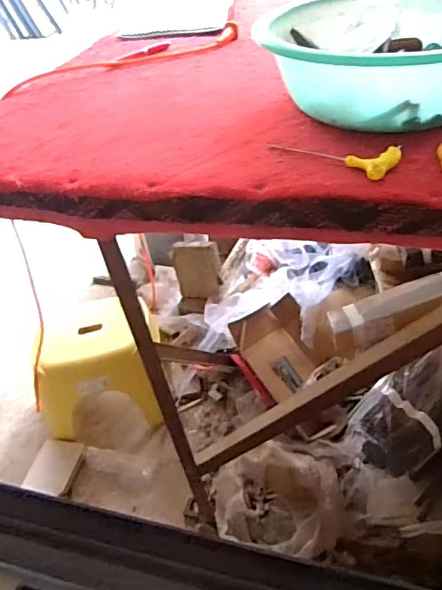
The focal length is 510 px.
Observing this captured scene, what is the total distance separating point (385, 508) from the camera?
0.868m

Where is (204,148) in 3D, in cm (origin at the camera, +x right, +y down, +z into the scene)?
(-1.8, -17.0, 57.0)

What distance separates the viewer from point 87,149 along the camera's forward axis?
61.0cm

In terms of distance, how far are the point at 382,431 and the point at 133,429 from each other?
715 mm

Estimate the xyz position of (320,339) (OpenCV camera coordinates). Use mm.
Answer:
(255, 107, 1289)

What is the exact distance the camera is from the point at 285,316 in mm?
1301

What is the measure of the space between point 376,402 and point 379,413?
1.9cm

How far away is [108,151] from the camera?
1.968 feet

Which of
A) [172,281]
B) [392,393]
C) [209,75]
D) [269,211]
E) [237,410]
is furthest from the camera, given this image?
[172,281]

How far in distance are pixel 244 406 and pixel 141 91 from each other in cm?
72.6

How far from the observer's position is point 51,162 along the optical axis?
0.595 meters

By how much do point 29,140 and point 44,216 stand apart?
0.403 feet

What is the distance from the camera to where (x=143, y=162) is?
56.9 centimetres

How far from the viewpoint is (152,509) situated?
3.844 feet

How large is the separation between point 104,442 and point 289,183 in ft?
3.404

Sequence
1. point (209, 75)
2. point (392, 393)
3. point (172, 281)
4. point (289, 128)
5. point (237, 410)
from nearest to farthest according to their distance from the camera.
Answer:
point (289, 128) < point (209, 75) < point (392, 393) < point (237, 410) < point (172, 281)

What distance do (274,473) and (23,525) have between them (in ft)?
1.862

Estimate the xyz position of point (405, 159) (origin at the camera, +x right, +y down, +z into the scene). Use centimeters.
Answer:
(18.6, -13.6, 48.1)

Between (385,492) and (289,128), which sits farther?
(385,492)

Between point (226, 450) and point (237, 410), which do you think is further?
point (237, 410)

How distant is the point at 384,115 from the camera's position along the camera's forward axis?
19.68 inches

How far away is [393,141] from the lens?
51.2cm
